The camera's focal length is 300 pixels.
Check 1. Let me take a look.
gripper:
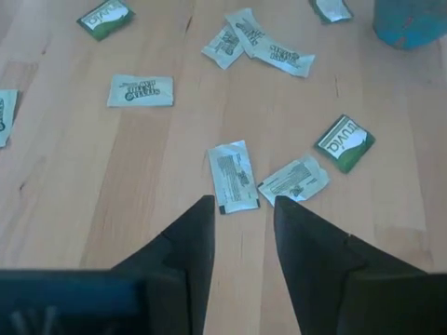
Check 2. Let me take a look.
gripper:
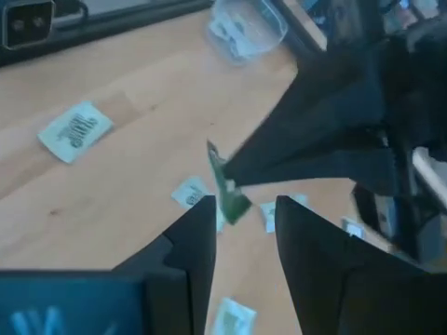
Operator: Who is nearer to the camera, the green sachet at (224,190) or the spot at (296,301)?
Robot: the spot at (296,301)
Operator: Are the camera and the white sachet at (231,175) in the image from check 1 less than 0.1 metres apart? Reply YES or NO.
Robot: NO
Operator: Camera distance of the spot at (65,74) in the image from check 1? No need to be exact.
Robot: 0.29 metres
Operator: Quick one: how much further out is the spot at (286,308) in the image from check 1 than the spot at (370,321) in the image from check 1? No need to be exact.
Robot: 0.18 metres
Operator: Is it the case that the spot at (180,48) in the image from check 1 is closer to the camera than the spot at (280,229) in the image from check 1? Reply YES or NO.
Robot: NO
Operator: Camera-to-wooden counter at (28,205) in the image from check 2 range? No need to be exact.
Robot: 0.22 metres
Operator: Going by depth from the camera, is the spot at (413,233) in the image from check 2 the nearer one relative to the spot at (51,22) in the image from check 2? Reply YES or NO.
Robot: YES
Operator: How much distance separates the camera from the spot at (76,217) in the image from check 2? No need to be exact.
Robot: 0.23 metres
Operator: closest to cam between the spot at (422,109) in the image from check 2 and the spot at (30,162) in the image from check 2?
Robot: the spot at (422,109) in the image from check 2
